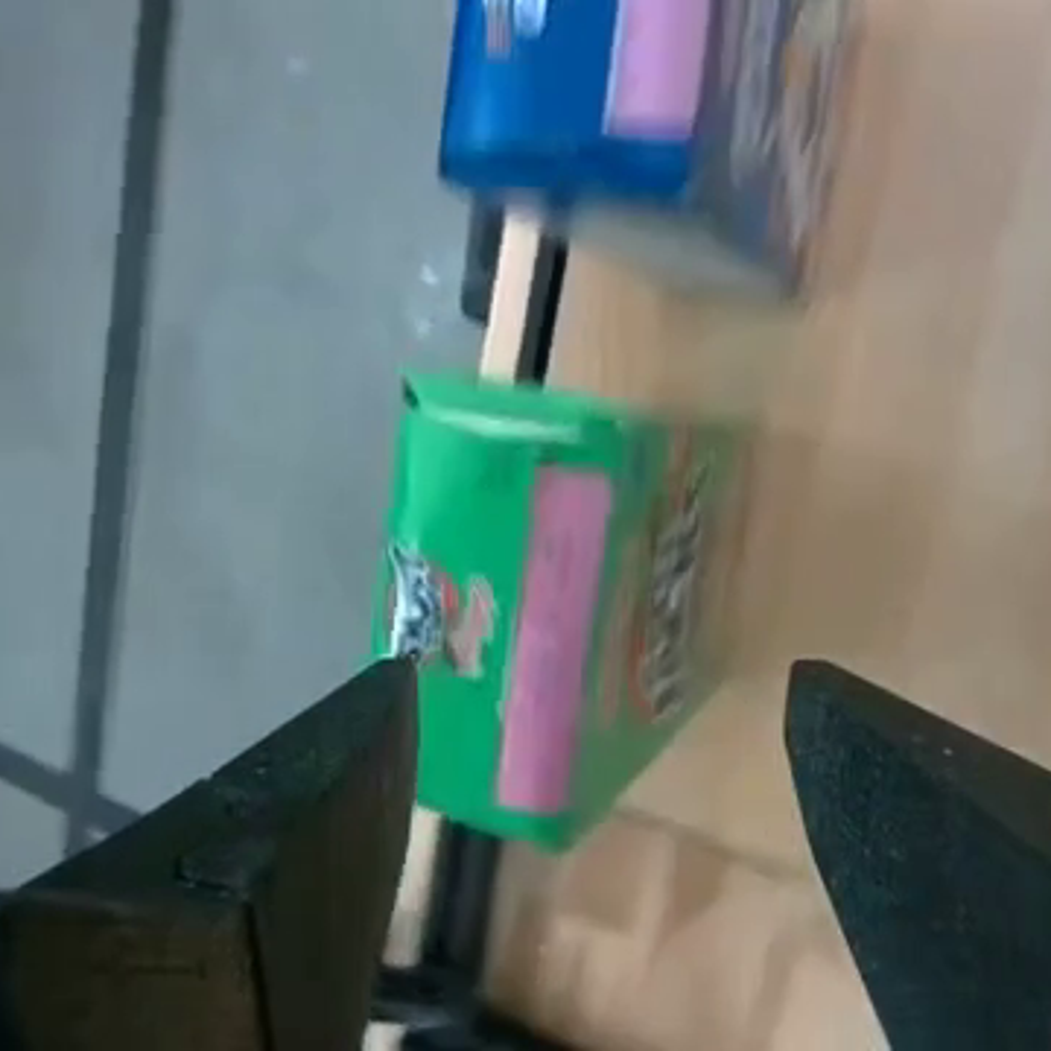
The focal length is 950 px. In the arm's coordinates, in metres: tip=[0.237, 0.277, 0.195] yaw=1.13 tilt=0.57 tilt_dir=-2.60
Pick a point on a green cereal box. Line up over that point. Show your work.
Green cereal box: at (556, 626)
Going straight down, the gripper lands at: (841, 586)
Gap right in the picture ≈ -0.021 m
Gap up in the picture ≈ 0.003 m
Picture right, in the arm's axes = (cos(yaw), sin(yaw)) = (cos(1.13), sin(1.13)) = (0.427, 0.904)
Picture up, in the arm's axes = (-sin(yaw), cos(yaw)) = (-0.904, 0.427)
Move = gap right × picture right + gap up × picture up = -0.021 × (0.427, 0.904) + 0.003 × (-0.904, 0.427) = (-0.012, -0.018) m
Target = tip + move = (0.237, 0.277) + (-0.012, -0.018) = (0.225, 0.259) m
Length of the move = √((-0.012)² + (-0.018)²) = 0.022 m
Already lined up (within 0.02 m)? 0.022 ≥ 0.02, so no
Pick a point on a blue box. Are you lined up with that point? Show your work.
Blue box: at (643, 91)
Going straight down, the gripper lands at: (841, 586)
Gap right in the picture ≈ -0.005 m
Gap up in the picture ≈ 0.079 m
Picture right, in the arm's axes = (cos(yaw), sin(yaw)) = (cos(1.13), sin(1.13)) = (0.427, 0.904)
Picture up, in the arm's axes = (-sin(yaw), cos(yaw)) = (-0.904, 0.427)
Move = gap right × picture right + gap up × picture up = -0.005 × (0.427, 0.904) + 0.079 × (-0.904, 0.427) = (-0.074, 0.029) m
Target = tip + move = (0.237, 0.277) + (-0.074, 0.029) = (0.163, 0.306) m
Length of the move = √((-0.074)² + 0.029²) = 0.079 m
Lined up (within 0.02 m)? 0.079 ≥ 0.02, so no
